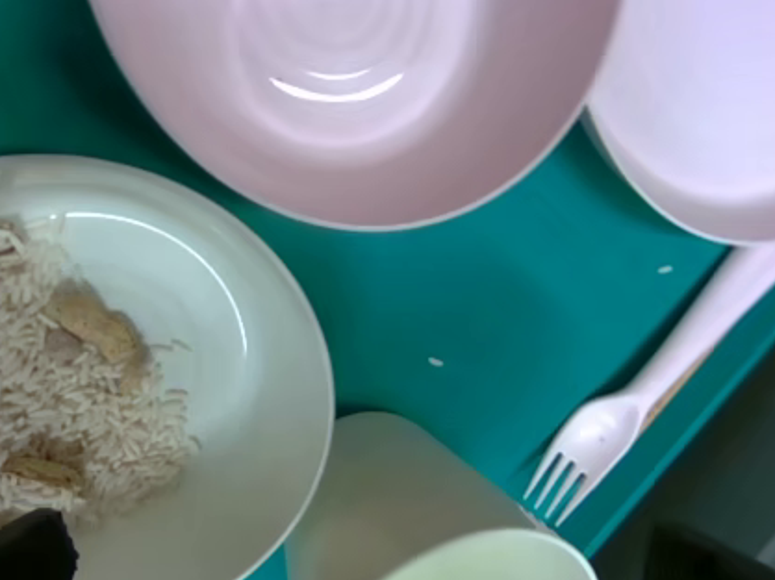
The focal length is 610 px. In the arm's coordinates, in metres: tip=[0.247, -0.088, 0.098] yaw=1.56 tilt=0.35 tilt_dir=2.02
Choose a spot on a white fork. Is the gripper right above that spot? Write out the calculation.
White fork: at (594, 440)
Spot straight below the gripper: (267, 372)
Offset right in the picture ≈ 0.130 m
Offset up in the picture ≈ -0.049 m
Picture right, in the arm's axes = (cos(yaw), sin(yaw)) = (cos(1.56), sin(1.56)) = (0.011, 1.000)
Picture up, in the arm's axes = (-sin(yaw), cos(yaw)) = (-1.000, 0.011)
Move = offset right × picture right + offset up × picture up = 0.130 × (0.011, 1.000) + (-0.049) × (-1.000, 0.011) = (0.050, 0.129) m
Target = tip + move = (0.247, -0.088) + (0.050, 0.129) = (0.297, 0.041) m
Length of the move = √(0.050² + 0.129²) = 0.138 m
Lined up (within 0.02 m)? 0.138 ≥ 0.02, so no
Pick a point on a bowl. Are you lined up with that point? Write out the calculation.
Bowl: at (175, 262)
Spot straight below the gripper: (267, 372)
Offset right in the picture ≈ -0.021 m
Offset up in the picture ≈ 0.029 m
Picture right, in the arm's axes = (cos(yaw), sin(yaw)) = (cos(1.56), sin(1.56)) = (0.011, 1.000)
Picture up, in the arm's axes = (-sin(yaw), cos(yaw)) = (-1.000, 0.011)
Move = offset right × picture right + offset up × picture up = -0.021 × (0.011, 1.000) + 0.029 × (-1.000, 0.011) = (-0.029, -0.021) m
Target = tip + move = (0.247, -0.088) + (-0.029, -0.021) = (0.218, -0.109) m
Length of the move = √((-0.029)² + (-0.021)²) = 0.036 m
Lined up (within 0.02 m)? 0.036 ≥ 0.02, so no
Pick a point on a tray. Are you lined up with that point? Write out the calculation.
Tray: at (495, 312)
Spot straight below the gripper: (267, 372)
Offset right in the picture ≈ 0.085 m
Offset up in the picture ≈ 0.005 m
Picture right, in the arm's axes = (cos(yaw), sin(yaw)) = (cos(1.56), sin(1.56)) = (0.011, 1.000)
Picture up, in the arm's axes = (-sin(yaw), cos(yaw)) = (-1.000, 0.011)
Move = offset right × picture right + offset up × picture up = 0.085 × (0.011, 1.000) + 0.005 × (-1.000, 0.011) = (-0.004, 0.085) m
Target = tip + move = (0.247, -0.088) + (-0.004, 0.085) = (0.243, -0.003) m
Length of the move = √((-0.004)² + 0.085²) = 0.085 m
Lined up (within 0.02 m)? 0.085 ≥ 0.02, so no
